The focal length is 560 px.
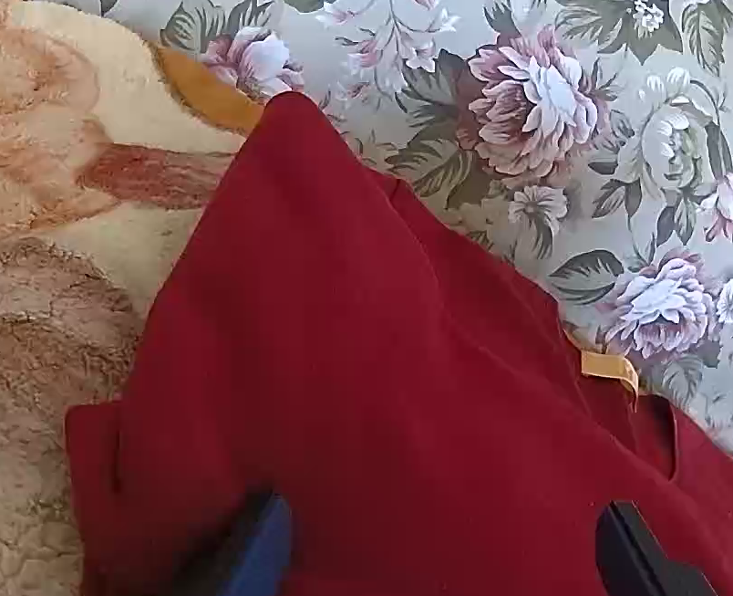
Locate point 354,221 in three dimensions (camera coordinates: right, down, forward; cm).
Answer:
(-0.4, -2.2, 16.3)

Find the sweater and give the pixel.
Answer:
(405, 371)

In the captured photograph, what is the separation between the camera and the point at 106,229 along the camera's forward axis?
15.3 cm

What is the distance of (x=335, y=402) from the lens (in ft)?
0.433

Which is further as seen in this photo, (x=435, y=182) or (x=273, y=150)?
(x=435, y=182)

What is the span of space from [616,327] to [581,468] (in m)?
0.178

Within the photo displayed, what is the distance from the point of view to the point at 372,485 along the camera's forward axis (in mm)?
126

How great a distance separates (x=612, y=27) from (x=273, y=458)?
29.2 centimetres

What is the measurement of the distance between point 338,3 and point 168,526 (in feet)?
0.848

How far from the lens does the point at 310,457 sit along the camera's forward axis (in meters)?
0.123

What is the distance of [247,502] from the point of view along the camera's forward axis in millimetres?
104

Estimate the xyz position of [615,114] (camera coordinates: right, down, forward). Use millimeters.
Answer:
(135, -107, 282)

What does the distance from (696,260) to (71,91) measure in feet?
1.141

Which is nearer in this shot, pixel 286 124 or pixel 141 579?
pixel 141 579

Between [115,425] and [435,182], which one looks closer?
[115,425]

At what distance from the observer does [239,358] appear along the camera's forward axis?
0.126m

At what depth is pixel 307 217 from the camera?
6.14 inches

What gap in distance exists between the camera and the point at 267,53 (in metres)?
0.272
